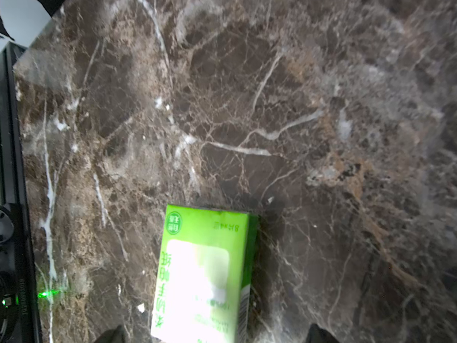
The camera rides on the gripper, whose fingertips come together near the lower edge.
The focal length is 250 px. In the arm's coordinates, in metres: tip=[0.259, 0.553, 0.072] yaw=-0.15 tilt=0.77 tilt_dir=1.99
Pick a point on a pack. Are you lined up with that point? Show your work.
Pack: pixel (203, 284)
Going straight down, the gripper lands at: (237, 321)
Gap right in the picture ≈ -0.017 m
Gap up in the picture ≈ 0.015 m
Picture right, in the arm's axes = (cos(yaw), sin(yaw)) = (cos(-0.15), sin(-0.15)) = (0.989, -0.149)
Picture up, in the arm's axes = (-sin(yaw), cos(yaw)) = (0.149, 0.989)
Move = gap right × picture right + gap up × picture up = -0.017 × (0.989, -0.149) + 0.015 × (0.149, 0.989) = (-0.015, 0.017) m
Goal = tip + move = (0.259, 0.553) + (-0.015, 0.017) = (0.244, 0.570) m
Length of the move = √((-0.015)² + 0.017²) = 0.023 m
Lined up (within 0.02 m)? 0.023 ≥ 0.02, so no
